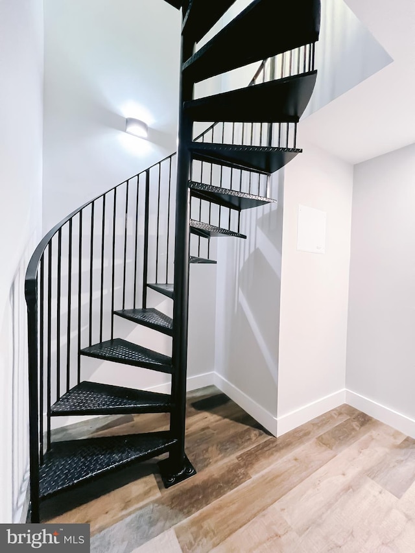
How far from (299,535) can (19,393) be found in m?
1.63

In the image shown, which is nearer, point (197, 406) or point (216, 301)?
point (197, 406)

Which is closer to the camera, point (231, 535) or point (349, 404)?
point (231, 535)

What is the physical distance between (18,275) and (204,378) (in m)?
2.18

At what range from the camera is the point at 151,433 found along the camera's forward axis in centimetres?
157

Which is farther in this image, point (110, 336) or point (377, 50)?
point (110, 336)

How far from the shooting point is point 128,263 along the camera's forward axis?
212 centimetres

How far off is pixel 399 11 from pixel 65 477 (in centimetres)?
279

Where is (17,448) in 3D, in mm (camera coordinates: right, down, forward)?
(-945, 856, 1091)

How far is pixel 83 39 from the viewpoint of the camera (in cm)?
193

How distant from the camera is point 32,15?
130 cm

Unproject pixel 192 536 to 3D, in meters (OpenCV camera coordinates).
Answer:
(-0.07, 1.33, 1.12)

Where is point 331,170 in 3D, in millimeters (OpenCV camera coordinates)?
(1179, -1010, 2080)

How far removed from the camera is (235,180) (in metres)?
2.31

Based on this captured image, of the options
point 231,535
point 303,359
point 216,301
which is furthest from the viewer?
point 216,301

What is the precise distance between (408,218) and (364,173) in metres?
0.62

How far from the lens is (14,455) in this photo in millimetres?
1037

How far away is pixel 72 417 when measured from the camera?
6.43 ft

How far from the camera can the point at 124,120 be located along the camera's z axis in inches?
82.1

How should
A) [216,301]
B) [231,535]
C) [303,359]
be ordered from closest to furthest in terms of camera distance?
[231,535]
[303,359]
[216,301]

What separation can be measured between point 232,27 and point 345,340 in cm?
263

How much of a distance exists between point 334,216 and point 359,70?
109 centimetres

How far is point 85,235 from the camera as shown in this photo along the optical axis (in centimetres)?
192
